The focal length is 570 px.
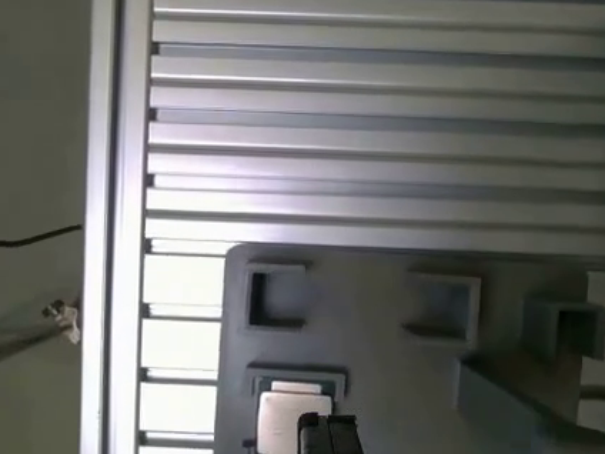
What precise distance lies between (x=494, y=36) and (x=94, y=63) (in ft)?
0.789

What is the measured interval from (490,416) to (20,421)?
44.74 inches

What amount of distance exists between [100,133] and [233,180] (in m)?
0.085

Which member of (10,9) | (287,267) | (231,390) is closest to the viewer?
(287,267)

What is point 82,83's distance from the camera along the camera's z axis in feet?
3.790

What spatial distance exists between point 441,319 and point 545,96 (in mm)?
147

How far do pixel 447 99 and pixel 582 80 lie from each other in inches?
3.21

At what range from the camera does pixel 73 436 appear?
112.9cm

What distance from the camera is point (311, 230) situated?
342 millimetres

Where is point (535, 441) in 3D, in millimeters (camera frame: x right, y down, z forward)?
(88, 81, 209)

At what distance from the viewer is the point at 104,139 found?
0.341 m

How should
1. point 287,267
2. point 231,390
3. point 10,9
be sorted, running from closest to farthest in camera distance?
point 287,267 < point 231,390 < point 10,9

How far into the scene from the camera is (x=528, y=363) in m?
0.335

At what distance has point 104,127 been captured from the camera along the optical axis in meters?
0.341

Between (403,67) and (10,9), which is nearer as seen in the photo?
(403,67)

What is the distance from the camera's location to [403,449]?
33.2cm

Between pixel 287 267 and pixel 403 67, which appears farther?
pixel 403 67

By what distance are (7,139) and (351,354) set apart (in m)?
1.067

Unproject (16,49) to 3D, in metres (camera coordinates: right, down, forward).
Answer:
(-0.588, -0.364, 1.158)

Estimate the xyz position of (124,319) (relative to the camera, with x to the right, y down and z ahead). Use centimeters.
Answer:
(-10.9, 5.6, 33.9)

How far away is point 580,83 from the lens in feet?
1.137

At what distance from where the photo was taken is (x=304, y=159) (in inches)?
13.53
